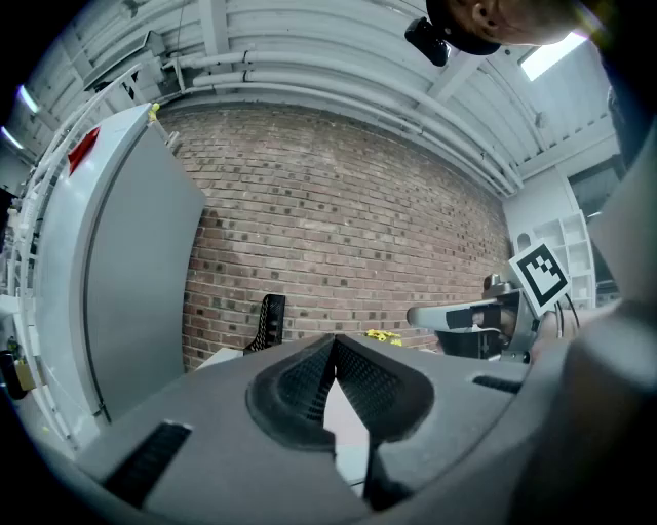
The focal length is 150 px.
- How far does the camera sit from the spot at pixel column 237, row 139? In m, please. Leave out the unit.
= 0.796
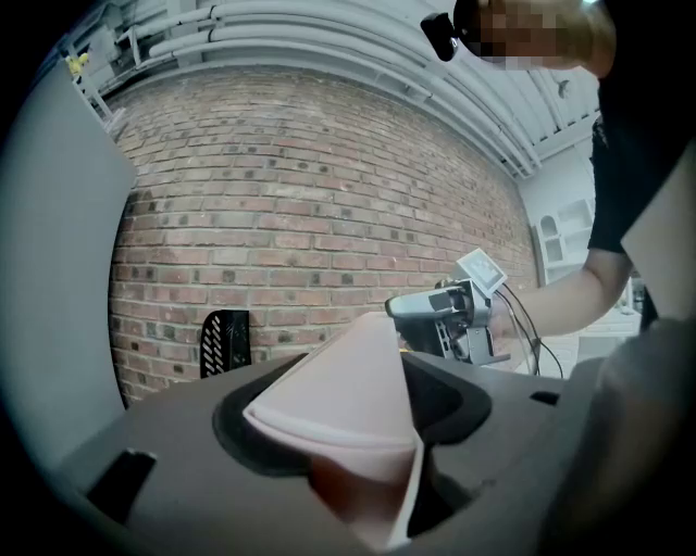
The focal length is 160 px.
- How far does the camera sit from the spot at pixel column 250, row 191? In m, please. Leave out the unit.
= 0.456
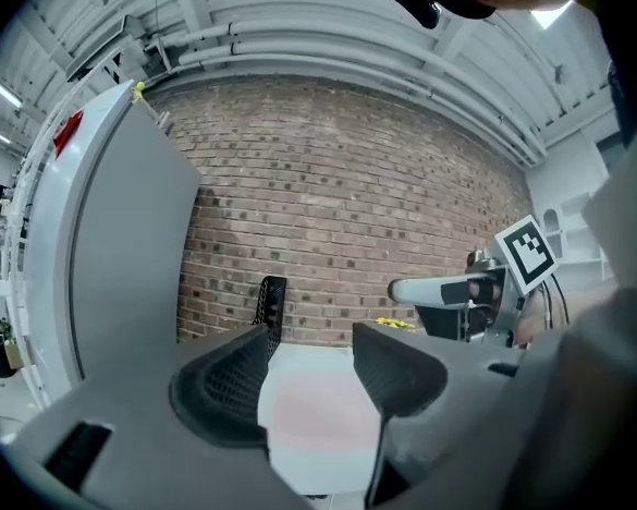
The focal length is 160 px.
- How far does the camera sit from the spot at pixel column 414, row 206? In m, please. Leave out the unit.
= 0.856
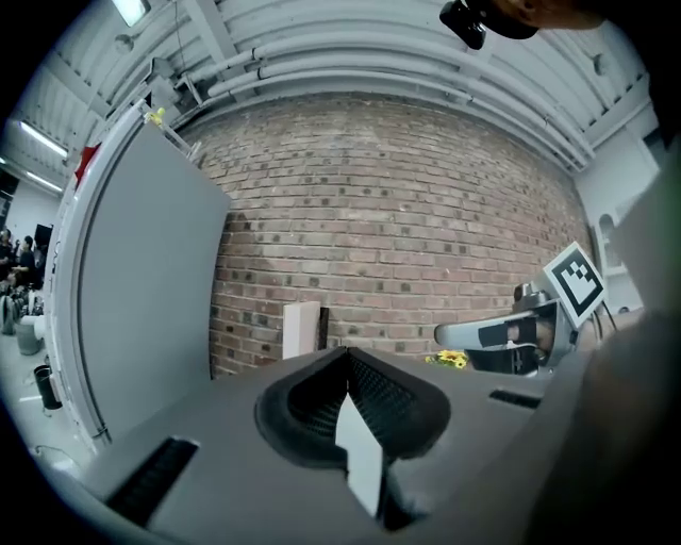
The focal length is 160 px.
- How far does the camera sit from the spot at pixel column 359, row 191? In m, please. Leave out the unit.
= 0.674
